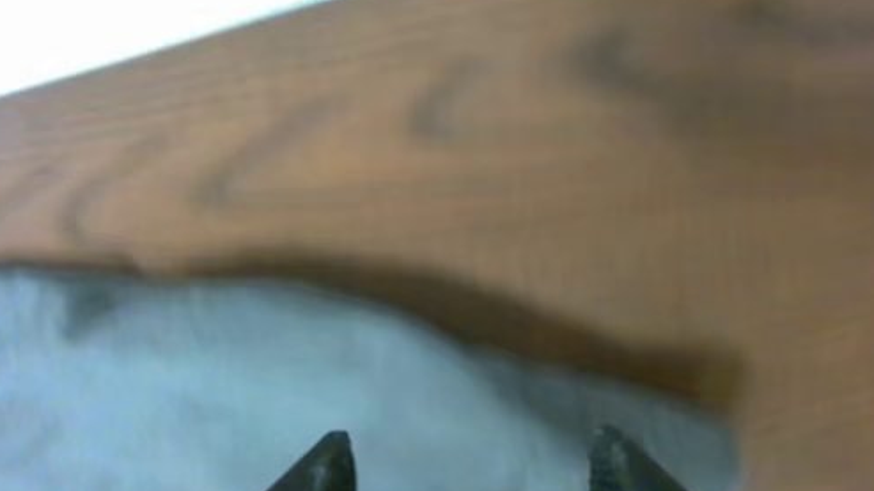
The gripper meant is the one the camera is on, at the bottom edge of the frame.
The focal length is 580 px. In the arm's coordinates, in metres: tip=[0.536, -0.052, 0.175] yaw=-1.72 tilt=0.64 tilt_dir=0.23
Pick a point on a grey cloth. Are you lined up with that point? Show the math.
Grey cloth: at (124, 397)
Where the gripper would land if it went straight down: (568, 401)
Gap right in the picture ~ -0.257 m
Gap up in the picture ~ -0.006 m
Picture right, in the arm's axes = (cos(yaw), sin(yaw)) = (cos(-1.72), sin(-1.72)) = (-0.149, -0.989)
Picture up, in the arm's axes = (-sin(yaw), cos(yaw)) = (0.989, -0.149)
Move = gap right * picture right + gap up * picture up = -0.257 * (-0.149, -0.989) + (-0.006) * (0.989, -0.149) = (0.032, 0.255) m
Target = tip + move = (0.536, -0.052) + (0.032, 0.255) = (0.568, 0.203) m
Distance to move = sqrt(0.032**2 + 0.255**2) = 0.257 m
Lined up (within 0.02 m)? 0.257 >= 0.02, so no
